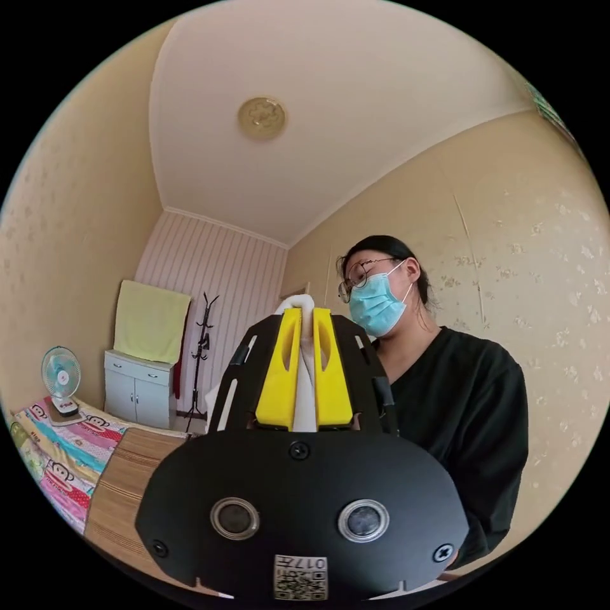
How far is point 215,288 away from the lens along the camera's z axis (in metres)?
2.551

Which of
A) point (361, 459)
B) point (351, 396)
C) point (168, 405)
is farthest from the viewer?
point (168, 405)

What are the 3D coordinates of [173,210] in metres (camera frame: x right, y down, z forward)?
(-2.340, -1.742, 2.262)

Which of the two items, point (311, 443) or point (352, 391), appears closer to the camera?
point (311, 443)

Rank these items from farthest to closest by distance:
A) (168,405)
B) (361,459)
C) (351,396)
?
(168,405) → (351,396) → (361,459)

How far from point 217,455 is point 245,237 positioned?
332.1 centimetres

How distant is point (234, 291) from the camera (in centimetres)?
269.2

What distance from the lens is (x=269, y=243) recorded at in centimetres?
307.5

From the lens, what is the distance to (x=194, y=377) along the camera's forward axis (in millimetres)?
2196

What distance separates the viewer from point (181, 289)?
2299 millimetres

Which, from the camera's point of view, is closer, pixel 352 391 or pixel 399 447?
pixel 399 447

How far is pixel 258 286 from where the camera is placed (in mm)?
2905

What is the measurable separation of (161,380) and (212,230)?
7.924ft

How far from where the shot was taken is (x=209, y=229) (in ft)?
8.497

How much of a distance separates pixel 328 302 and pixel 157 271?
2621 mm

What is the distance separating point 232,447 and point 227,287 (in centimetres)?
292.4

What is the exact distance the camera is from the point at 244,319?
272.3cm

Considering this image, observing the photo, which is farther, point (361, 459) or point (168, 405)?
point (168, 405)

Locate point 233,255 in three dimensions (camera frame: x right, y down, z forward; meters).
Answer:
(-1.257, -0.934, 2.754)

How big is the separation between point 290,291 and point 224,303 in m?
1.049

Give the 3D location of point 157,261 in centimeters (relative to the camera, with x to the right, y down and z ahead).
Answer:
(-237.8, -77.9, 214.8)

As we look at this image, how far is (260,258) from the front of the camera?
116.93 inches

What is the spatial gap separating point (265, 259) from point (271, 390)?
3179mm
